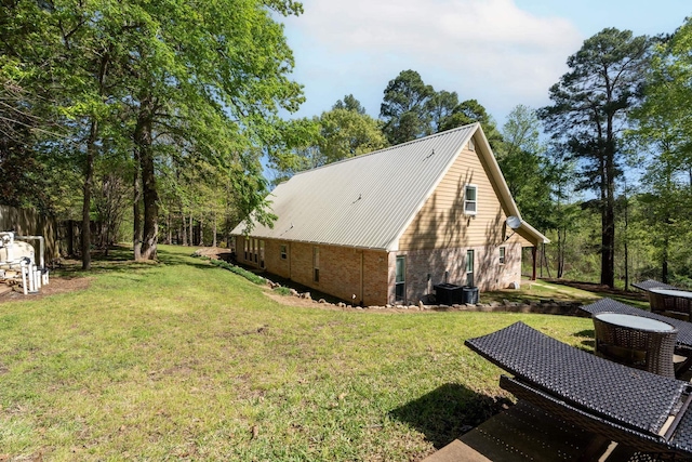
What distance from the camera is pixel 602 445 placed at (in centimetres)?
294

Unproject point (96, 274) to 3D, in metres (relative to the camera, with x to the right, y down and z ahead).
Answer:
(-9.43, 1.64, 11.66)

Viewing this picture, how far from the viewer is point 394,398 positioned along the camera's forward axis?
411cm

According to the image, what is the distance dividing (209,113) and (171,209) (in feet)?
52.3

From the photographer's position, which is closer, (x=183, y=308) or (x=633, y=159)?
(x=183, y=308)

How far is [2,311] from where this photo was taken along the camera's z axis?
727 centimetres

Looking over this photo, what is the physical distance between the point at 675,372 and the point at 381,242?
25.1ft

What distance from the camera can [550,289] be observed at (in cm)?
1827

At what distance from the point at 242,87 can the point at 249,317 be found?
10467 millimetres

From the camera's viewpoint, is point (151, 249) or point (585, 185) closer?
point (151, 249)

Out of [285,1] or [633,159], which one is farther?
[633,159]

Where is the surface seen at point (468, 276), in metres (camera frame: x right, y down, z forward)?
(5.90, 2.18, 14.81)

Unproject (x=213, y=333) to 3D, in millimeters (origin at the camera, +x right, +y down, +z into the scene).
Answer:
(-2844, 2206, 6617)

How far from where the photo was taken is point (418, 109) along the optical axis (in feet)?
136

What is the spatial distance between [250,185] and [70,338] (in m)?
9.61

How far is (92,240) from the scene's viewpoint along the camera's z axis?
22906 mm

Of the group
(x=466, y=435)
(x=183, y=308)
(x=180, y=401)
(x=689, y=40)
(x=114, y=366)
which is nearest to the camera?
(x=466, y=435)

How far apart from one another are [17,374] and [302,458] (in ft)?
15.5

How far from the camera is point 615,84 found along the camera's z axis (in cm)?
2136

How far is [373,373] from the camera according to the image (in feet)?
15.8

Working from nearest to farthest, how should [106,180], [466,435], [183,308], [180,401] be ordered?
1. [466,435]
2. [180,401]
3. [183,308]
4. [106,180]

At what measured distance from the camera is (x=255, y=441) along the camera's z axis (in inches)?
130

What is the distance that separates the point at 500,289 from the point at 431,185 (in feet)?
26.6
